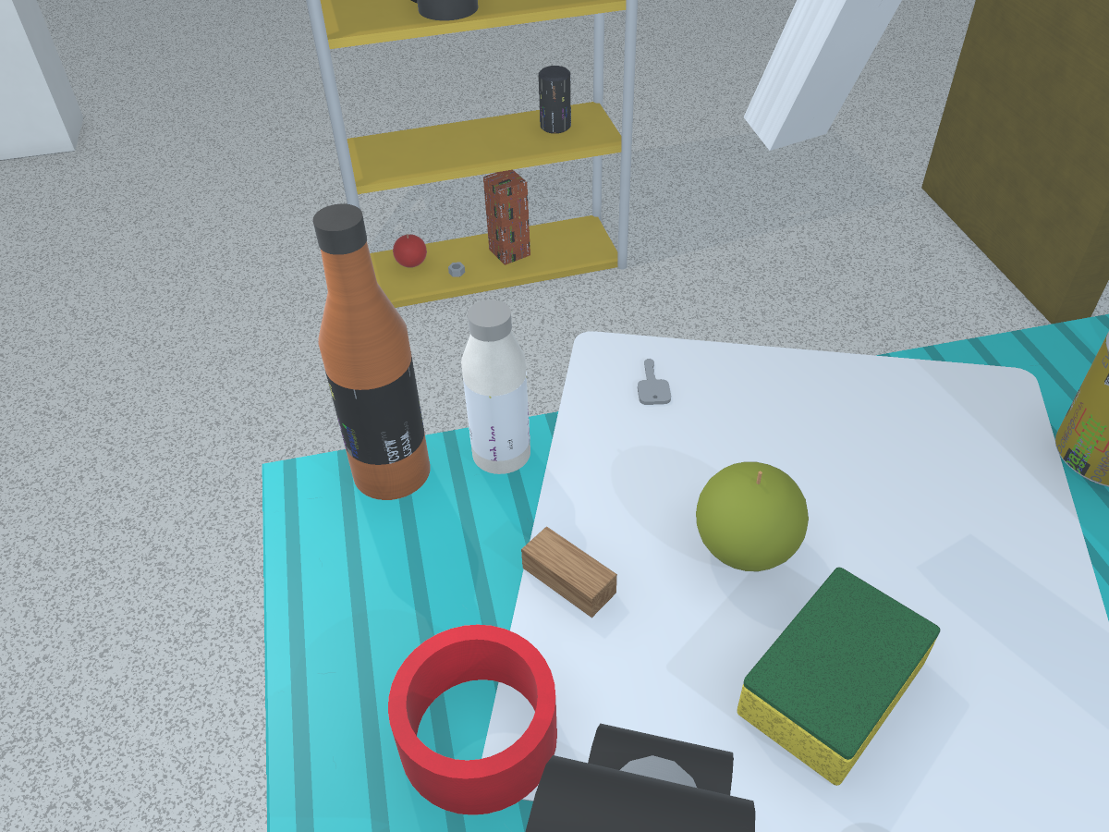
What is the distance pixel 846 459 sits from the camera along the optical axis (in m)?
0.734

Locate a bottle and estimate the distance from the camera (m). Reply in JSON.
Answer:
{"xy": [495, 390], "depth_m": 0.669}

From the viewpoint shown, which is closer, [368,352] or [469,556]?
[368,352]

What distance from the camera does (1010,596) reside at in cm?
64.2

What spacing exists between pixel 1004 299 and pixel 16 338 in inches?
84.51

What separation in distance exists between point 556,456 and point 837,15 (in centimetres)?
37.3

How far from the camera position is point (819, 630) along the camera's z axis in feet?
1.903

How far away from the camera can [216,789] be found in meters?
1.325

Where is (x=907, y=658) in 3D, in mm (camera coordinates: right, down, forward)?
(212, 145, 565)

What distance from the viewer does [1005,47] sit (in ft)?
6.520

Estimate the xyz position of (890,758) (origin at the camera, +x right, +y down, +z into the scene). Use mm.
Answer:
(201, 205, 564)

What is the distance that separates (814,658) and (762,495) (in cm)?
10.9

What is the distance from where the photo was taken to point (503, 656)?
0.580 metres

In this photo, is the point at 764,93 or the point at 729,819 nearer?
the point at 729,819

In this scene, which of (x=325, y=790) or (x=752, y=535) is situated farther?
(x=752, y=535)

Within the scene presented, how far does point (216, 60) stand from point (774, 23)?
5.942 ft

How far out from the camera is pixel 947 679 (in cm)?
60.0

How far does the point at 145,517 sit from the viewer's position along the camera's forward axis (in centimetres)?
167.8
